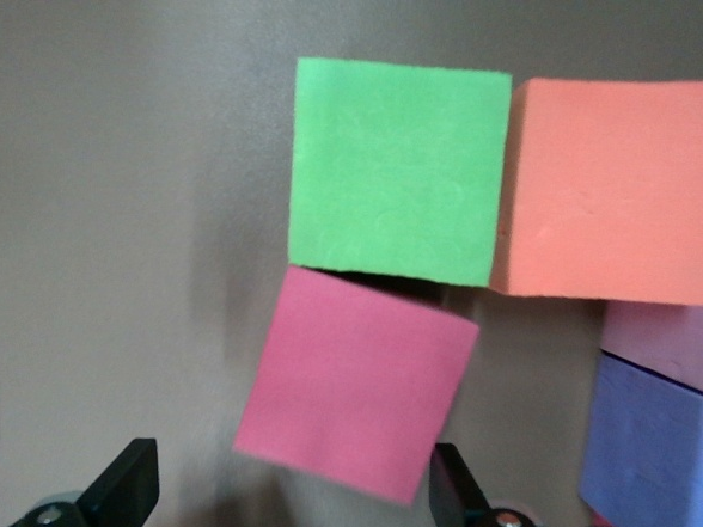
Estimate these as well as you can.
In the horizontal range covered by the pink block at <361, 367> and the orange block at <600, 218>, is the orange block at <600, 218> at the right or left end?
right
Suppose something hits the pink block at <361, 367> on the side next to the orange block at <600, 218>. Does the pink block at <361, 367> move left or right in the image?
left
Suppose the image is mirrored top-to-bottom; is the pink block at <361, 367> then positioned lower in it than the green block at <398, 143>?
no
